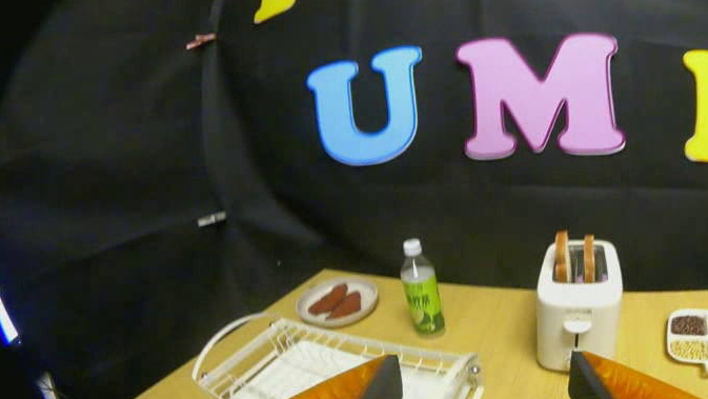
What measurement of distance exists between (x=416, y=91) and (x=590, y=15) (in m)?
0.439

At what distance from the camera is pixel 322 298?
81.6 centimetres

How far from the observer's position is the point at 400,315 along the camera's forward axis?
0.692 m

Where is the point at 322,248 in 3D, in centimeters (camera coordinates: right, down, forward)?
(-10.7, 17.6, 110.2)

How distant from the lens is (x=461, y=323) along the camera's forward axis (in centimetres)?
60.1

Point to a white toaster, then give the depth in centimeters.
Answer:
[579, 316], 34.3 centimeters

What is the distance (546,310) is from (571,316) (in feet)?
0.122

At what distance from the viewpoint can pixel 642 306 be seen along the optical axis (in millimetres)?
446

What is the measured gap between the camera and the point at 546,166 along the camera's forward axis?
25.09 inches

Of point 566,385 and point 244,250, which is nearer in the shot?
point 566,385

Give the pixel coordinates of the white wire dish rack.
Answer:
(446, 363)

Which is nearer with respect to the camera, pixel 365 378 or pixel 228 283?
pixel 365 378

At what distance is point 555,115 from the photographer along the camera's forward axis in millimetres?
596

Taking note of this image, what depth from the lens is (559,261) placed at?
1.373 feet

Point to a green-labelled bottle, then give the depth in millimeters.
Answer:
(422, 290), 558 millimeters

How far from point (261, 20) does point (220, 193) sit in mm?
682

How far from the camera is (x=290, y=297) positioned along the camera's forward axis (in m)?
0.898

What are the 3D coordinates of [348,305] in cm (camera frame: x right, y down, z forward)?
(-2.4, 27.0, 75.5)

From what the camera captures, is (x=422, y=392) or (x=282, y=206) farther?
(x=282, y=206)

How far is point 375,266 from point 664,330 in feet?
2.497
